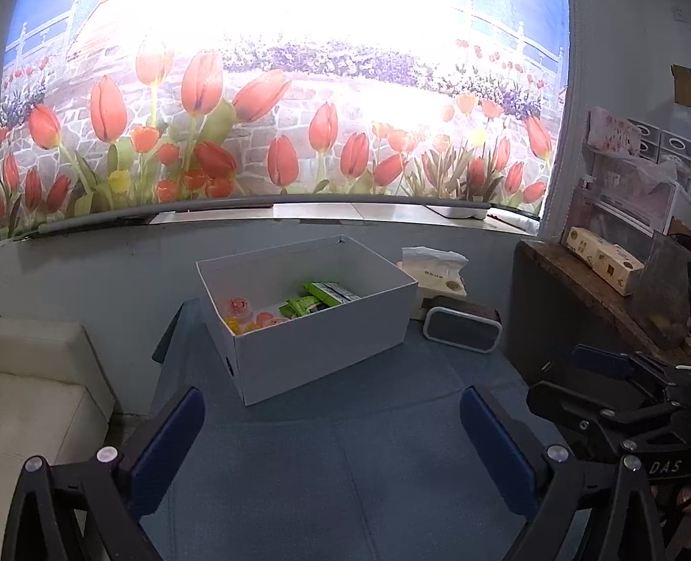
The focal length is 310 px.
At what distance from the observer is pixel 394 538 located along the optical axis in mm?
233

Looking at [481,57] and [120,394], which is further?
[120,394]

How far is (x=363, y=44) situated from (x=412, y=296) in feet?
1.60

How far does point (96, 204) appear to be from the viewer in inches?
18.31

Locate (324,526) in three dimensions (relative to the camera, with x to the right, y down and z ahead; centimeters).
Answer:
(-1.9, 24.7, 24.1)

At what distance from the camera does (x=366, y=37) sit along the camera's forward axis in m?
0.47

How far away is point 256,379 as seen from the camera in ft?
1.17

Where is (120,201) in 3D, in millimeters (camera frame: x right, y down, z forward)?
(-444, -164, 484)

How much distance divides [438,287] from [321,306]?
0.700 ft

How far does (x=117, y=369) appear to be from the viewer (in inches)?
28.25

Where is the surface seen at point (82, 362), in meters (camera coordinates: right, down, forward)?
(-0.717, 0.213, 0.597)

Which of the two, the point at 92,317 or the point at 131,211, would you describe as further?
the point at 92,317

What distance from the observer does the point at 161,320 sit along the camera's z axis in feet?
2.22

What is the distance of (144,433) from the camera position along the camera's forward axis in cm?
7.0

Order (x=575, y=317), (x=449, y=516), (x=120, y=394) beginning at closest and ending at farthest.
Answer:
(x=449, y=516) < (x=120, y=394) < (x=575, y=317)

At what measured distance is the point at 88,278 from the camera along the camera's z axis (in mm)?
574

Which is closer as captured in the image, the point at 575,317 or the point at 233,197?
the point at 233,197

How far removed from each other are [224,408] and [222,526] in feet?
0.54

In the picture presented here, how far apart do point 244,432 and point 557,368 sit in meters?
1.49

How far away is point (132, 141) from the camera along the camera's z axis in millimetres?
444

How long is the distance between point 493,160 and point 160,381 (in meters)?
0.85

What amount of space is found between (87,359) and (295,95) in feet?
2.81

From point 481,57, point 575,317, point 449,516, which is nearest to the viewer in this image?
point 449,516
